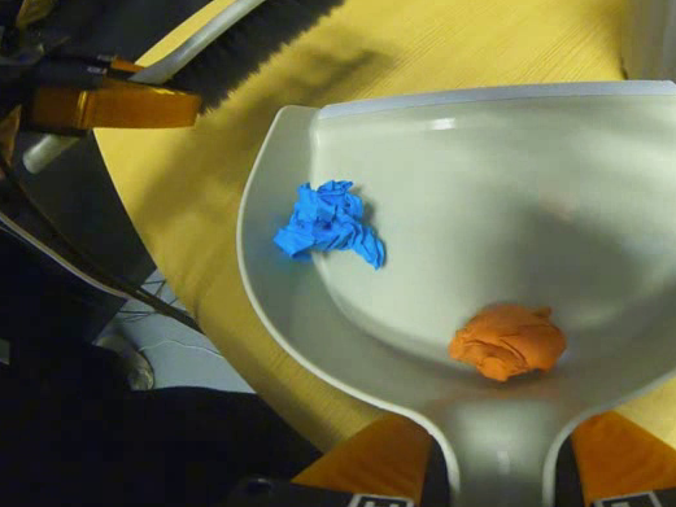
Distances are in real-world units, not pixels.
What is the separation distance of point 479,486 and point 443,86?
23.4cm

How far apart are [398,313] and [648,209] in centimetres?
11.2

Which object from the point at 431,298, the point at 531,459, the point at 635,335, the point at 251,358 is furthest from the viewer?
the point at 251,358

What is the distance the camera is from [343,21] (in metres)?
0.315

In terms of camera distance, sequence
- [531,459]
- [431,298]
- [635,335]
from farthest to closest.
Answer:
[431,298] → [635,335] → [531,459]

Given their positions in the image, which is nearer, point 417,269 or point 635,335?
point 635,335

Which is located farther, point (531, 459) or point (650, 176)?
point (650, 176)

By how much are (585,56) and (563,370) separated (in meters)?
0.207

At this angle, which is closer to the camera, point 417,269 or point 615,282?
point 615,282

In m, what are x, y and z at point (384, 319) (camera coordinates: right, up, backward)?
(0.018, -0.030, -0.167)

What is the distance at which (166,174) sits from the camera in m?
0.331

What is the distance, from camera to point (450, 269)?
0.162m

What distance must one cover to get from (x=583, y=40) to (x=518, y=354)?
0.733 ft

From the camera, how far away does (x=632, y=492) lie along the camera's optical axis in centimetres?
6.2

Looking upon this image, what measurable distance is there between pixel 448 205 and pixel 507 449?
11.4 cm

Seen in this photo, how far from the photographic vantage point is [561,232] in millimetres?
144

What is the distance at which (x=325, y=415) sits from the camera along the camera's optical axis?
188 millimetres

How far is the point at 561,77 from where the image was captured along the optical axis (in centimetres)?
19.1

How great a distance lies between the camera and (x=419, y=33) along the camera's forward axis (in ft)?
0.859

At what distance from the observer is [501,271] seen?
15.2 centimetres

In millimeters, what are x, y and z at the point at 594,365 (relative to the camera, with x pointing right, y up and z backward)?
(84, -47, -118)

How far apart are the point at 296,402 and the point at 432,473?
0.117 meters

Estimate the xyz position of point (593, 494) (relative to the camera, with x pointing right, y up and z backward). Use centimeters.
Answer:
(4.9, -6.5, -6.6)
